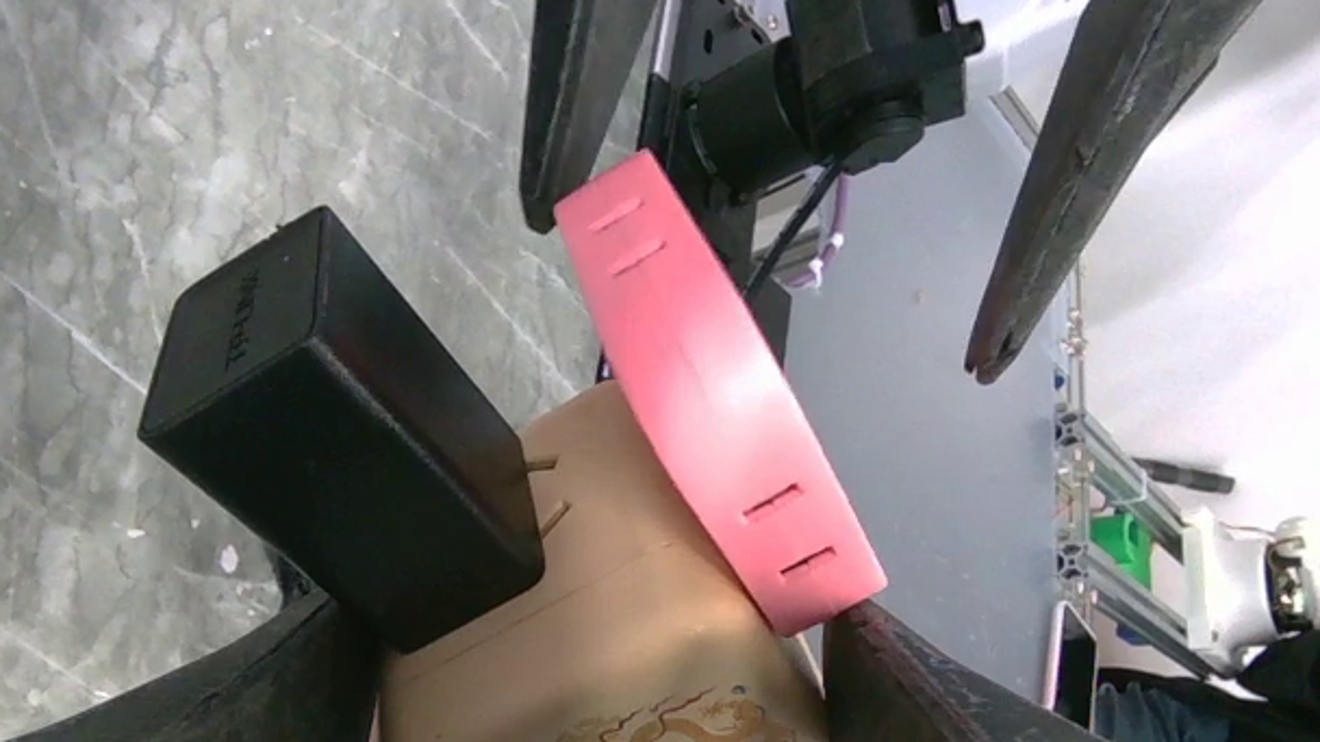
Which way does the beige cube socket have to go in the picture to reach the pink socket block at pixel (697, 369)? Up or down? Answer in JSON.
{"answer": "up"}
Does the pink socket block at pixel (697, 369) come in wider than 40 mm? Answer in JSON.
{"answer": false}
